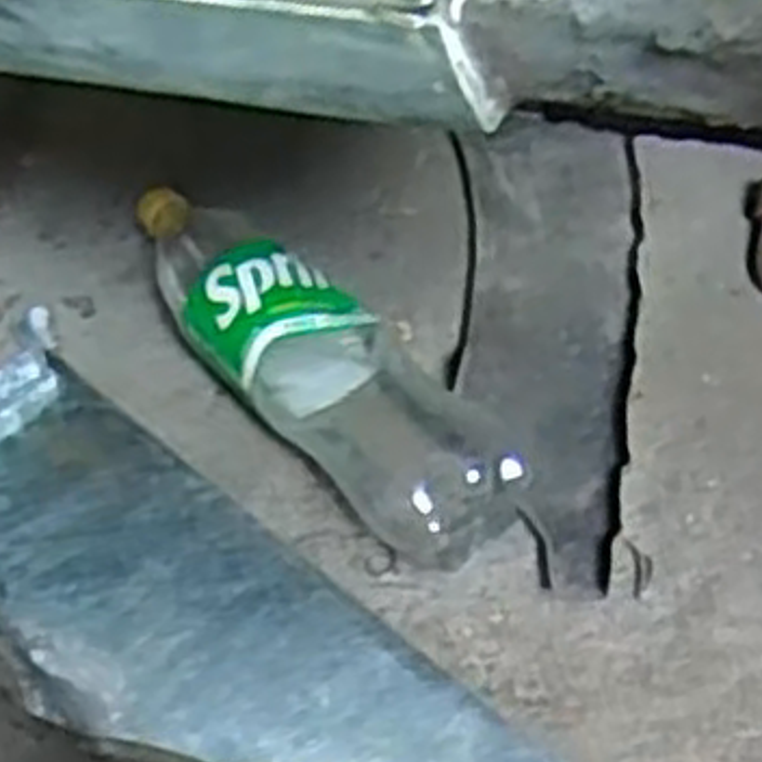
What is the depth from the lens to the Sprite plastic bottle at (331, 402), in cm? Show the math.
Opposite edges: (144, 192), (494, 539)
True size parallel to the image plane ≈ 29.7 cm
Size in pixels = √((494 − 144)² + (539 − 192)²) = 493 px
Focal length ≈ 1480 px
Depth = focal length × true size ÷ size in pixels = 1480 × 29.7 ÷ 493 = 89.2 cm
